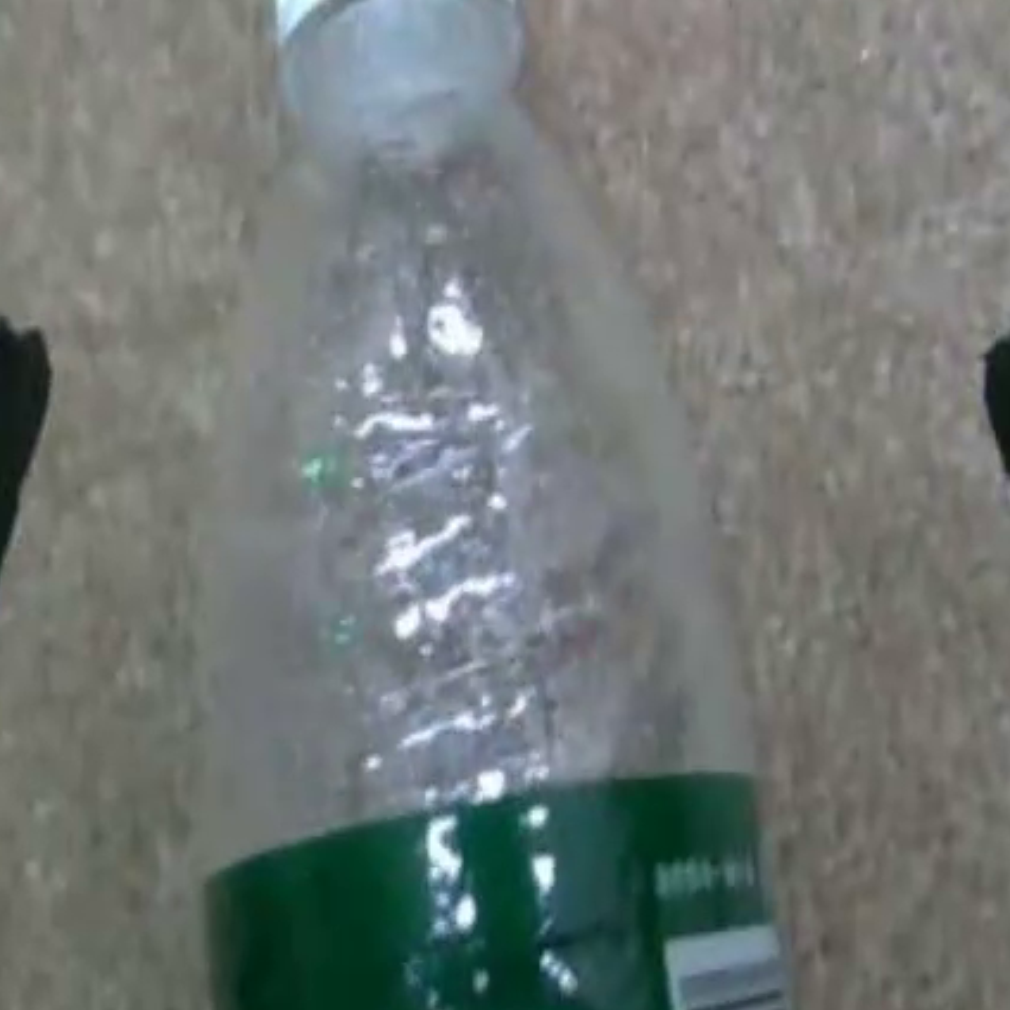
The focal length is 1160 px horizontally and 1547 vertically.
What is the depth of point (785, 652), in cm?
15.1
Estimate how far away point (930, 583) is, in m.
0.154
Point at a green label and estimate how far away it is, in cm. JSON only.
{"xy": [557, 958], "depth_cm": 9.6}
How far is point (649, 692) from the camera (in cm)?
10.8
